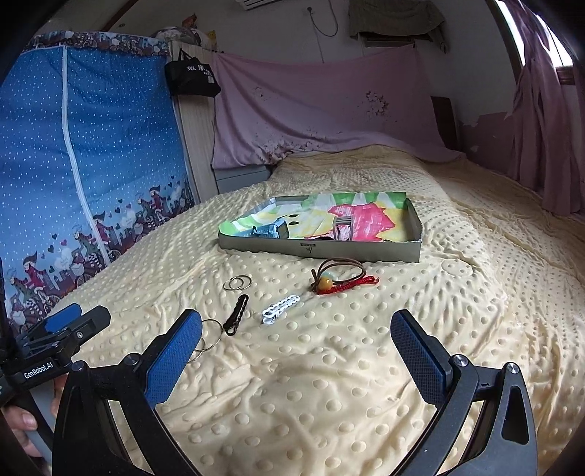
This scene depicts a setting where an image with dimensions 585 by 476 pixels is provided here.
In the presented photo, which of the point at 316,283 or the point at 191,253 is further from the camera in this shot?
the point at 191,253

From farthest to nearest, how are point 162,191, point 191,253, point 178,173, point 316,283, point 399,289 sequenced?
point 178,173, point 162,191, point 191,253, point 316,283, point 399,289

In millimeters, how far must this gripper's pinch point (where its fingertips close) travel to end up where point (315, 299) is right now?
126

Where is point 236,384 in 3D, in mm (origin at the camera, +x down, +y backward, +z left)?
(118, -163, 50)

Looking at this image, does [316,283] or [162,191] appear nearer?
[316,283]

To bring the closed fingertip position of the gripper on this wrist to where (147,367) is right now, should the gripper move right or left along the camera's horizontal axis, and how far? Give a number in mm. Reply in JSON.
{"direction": "left", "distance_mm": 53}

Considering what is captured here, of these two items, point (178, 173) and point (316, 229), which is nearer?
point (316, 229)

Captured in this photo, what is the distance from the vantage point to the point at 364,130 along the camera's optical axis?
144.2 cm

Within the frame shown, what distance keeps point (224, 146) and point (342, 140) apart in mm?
846

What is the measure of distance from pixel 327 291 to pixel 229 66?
2097mm

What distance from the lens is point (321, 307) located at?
236 mm

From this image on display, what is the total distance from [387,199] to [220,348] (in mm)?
458

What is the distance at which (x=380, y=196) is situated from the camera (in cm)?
49.2

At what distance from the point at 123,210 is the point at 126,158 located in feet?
0.853

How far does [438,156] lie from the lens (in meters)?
1.149

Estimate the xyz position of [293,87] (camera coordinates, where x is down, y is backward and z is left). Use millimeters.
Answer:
(-1268, -1463, 4)

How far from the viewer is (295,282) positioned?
0.293 meters

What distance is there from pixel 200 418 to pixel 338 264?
0.259 m

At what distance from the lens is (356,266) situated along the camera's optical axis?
0.304 metres

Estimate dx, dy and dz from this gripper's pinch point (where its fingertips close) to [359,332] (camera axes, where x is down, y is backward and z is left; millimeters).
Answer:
(45, -70, -62)

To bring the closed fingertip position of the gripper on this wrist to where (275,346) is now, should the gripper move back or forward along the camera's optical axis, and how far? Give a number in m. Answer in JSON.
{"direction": "forward", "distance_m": 0.070}

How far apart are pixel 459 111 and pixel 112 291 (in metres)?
2.158

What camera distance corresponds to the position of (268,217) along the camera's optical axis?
54.2 cm

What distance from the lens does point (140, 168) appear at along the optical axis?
0.884 meters

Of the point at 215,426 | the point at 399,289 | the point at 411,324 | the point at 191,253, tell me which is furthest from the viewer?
the point at 191,253

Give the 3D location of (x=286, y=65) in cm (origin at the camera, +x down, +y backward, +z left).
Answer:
(-149.7, -141.0, 5.8)

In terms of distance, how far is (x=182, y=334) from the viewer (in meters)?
0.088
